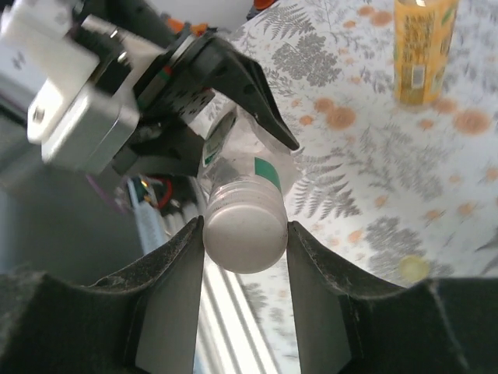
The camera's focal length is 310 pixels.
> whats the distance gripper tips -> the white cap at pixel (243, 234)
1.5 cm.
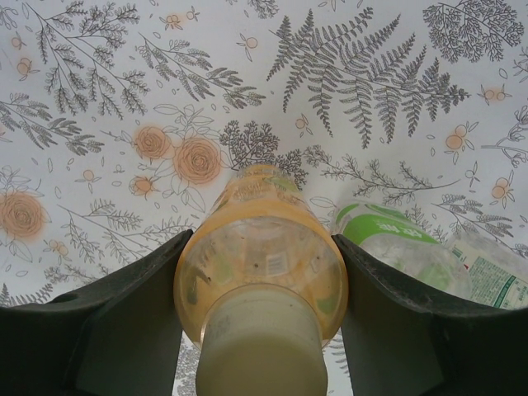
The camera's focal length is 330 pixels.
> whats the distance gripper tips -> the green label at pixel (371, 226)
8.1 cm.
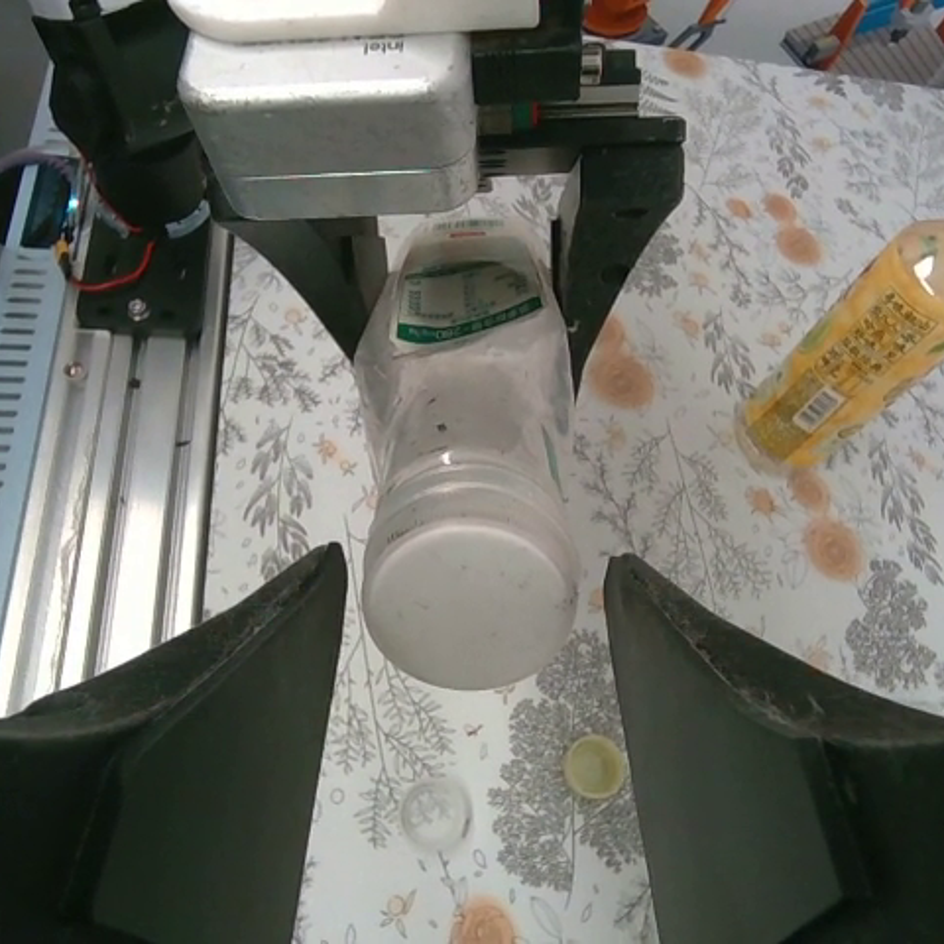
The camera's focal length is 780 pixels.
> whats the distance gripper tips -> the whitish cap at pixel (435, 809)
27.1 cm.
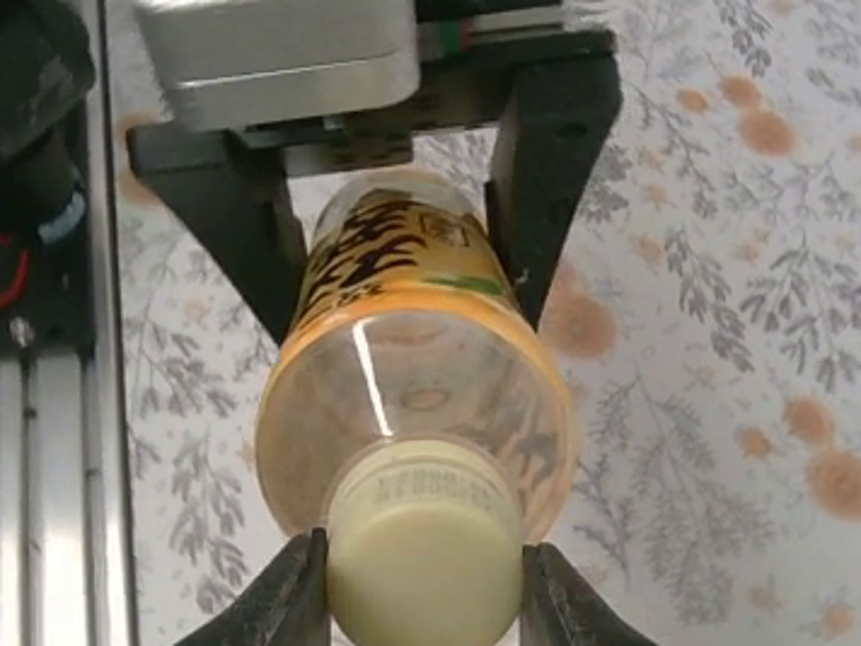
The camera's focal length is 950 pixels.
> whats the distance gripper tips -> the pale cap at pixel (424, 557)
1.1 cm.
